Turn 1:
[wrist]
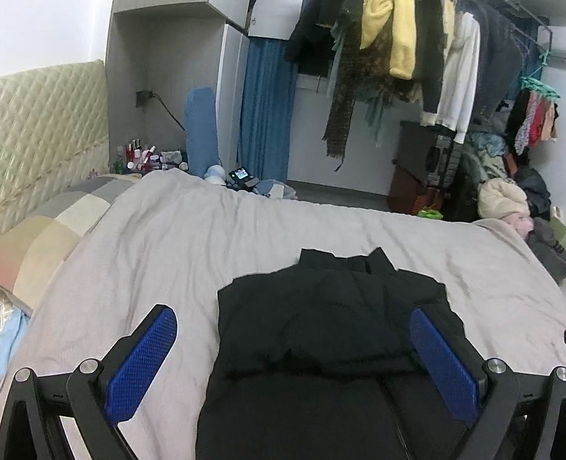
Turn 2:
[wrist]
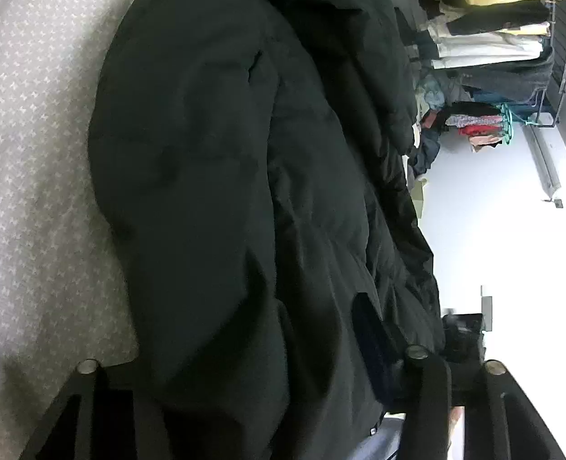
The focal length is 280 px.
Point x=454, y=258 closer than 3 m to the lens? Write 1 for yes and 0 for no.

1

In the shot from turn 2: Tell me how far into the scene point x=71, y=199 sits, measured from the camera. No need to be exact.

Approximately 0.08 m.

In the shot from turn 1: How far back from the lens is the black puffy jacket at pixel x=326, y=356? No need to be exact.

Approximately 0.38 m.

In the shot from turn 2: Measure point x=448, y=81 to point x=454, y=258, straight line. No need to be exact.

Approximately 1.39 m.

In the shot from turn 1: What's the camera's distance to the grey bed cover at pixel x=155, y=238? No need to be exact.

Approximately 0.70 m.

